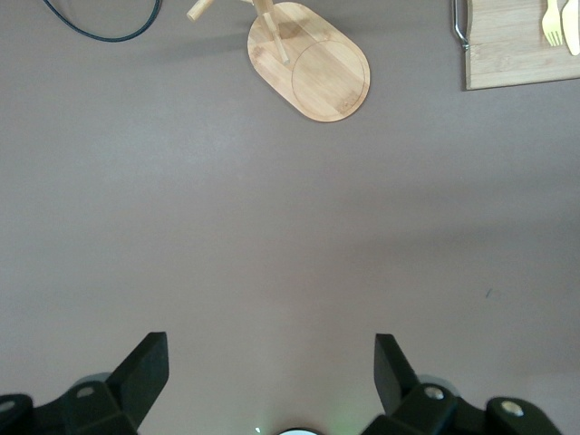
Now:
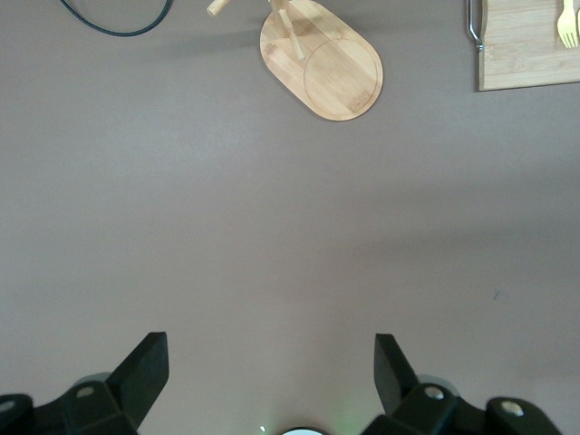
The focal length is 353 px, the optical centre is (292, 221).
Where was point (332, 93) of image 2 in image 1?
[320, 95]
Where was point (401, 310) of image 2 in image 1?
[393, 309]
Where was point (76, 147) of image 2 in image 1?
[68, 152]
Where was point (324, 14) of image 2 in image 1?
[311, 17]
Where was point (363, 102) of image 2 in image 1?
[351, 103]
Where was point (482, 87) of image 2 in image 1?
[469, 86]
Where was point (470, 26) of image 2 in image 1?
[456, 26]
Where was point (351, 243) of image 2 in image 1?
[342, 243]
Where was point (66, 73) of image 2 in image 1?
[57, 80]
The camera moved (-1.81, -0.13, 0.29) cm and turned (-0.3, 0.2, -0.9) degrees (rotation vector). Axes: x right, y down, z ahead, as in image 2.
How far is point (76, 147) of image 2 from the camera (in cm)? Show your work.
Same point in image 1: (68, 152)
Lens distortion: small
Without the rotation = (68, 152) rotated by (0.3, -0.2, 0.9) degrees = (67, 146)
Parallax in x = 67 - 76 = -9 px, too small to triangulate
Depth ≈ 61.6 cm
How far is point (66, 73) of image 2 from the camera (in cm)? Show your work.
Same point in image 1: (57, 80)
Lens distortion: small
Without the rotation = (57, 80) rotated by (0.3, -0.2, 0.9) degrees = (57, 74)
Parallax in x = 57 - 66 = -9 px, too small to triangulate
Depth ≈ 59.4 cm
